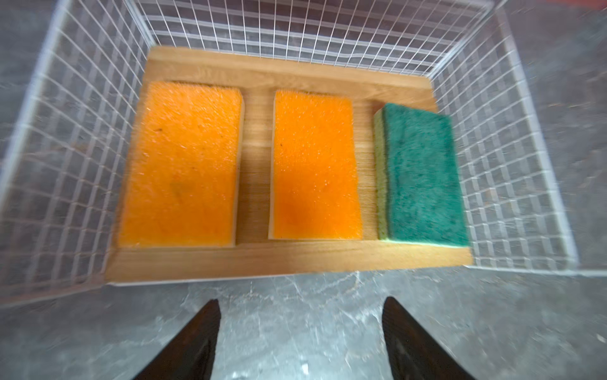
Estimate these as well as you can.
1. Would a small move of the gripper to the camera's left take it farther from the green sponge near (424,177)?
yes
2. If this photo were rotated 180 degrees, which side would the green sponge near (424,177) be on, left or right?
left
